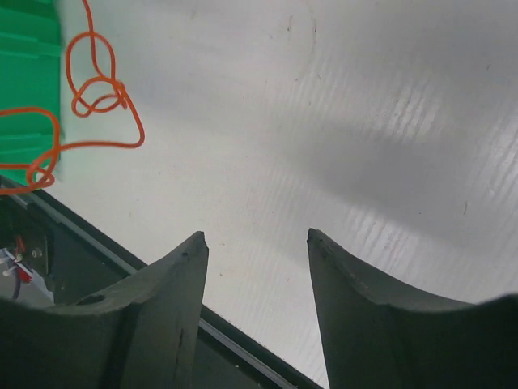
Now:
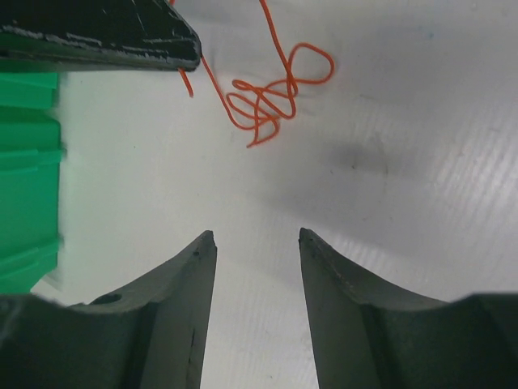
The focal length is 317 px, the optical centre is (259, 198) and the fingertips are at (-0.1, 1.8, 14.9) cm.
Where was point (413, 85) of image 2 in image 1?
out of view
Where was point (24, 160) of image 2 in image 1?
[24, 44]
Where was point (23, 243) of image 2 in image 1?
[27, 126]
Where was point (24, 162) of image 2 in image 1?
[26, 47]
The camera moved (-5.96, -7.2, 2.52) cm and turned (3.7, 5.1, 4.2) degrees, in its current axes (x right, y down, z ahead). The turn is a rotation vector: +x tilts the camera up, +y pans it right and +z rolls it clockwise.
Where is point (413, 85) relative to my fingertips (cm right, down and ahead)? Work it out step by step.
Same point in image 1: out of view, so can't triangulate
Depth ≈ 15.2 cm
Right of the camera = (x - centre x) · depth / focal length = (413 - 259) · 15.2 / 317 = 7.4 cm
Down from the camera = (y - centre y) · depth / focal length = (85 - 198) · 15.2 / 317 = -5.4 cm
Offset = (right, down, depth) - fingertips = (7.4, -5.4, 15.2) - (-0.1, 1.8, 14.9) = (7.5, -7.2, 0.3) cm
Between the fingers? no
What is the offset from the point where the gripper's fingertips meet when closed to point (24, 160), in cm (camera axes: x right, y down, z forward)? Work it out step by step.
Same point in image 1: (24, 44)
Lens distortion: small
Corrected for the turn = (24, 44) rotated by (-3.7, -5.1, -4.2) degrees = (-26, 77)
Parallax in y = 77 - 160 = -83 px
Pixels from centre = 77 - 198 = -121 px
Depth = (focal length · move down - pixels from centre · move ahead) / parallax = (317 · (-7.2) - (-121) · 2.52) / (-83) = (-2282.4 - (-304.92)) / (-83) = -1977.48 / (-83) = 23.8 cm
Right of the camera ≈ -17.9 cm
Down from the camera ≈ -3.0 cm
Offset = (right, down, depth) - fingertips = (-17.9, -3.0, 23.8) - (-0.1, 1.8, 14.9) = (-17.8, -4.8, 8.9) cm
Between the fingers? no
